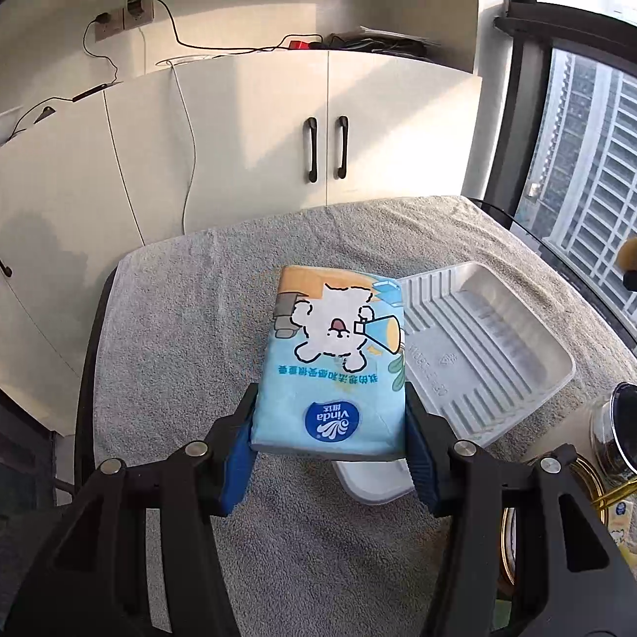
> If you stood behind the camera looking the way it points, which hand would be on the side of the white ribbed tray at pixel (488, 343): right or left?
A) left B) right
B
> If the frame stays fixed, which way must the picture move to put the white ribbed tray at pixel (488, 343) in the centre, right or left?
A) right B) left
B
